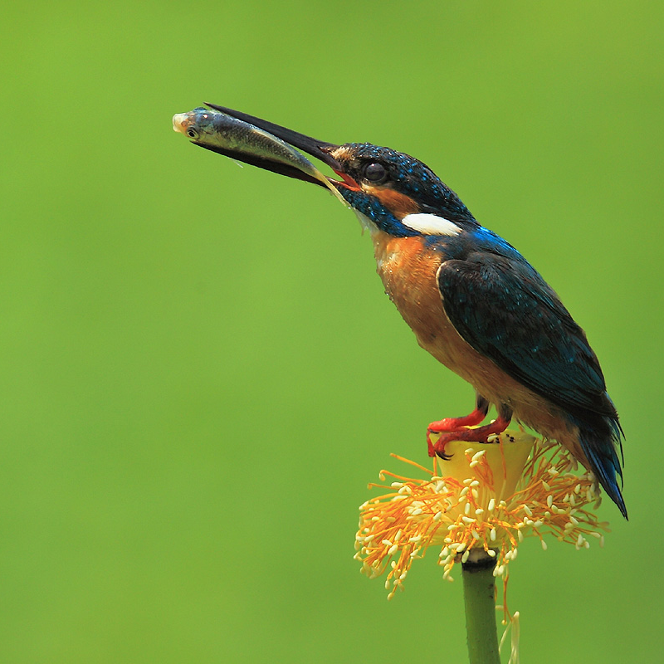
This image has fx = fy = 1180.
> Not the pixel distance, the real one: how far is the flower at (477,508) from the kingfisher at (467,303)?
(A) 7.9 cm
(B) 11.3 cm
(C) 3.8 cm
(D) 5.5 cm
D
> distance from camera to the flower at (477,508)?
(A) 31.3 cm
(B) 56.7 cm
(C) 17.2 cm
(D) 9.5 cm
A
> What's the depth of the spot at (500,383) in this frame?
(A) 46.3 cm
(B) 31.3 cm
B
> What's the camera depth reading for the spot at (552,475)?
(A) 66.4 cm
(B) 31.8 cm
B
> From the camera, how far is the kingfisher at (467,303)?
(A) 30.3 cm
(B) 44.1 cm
A
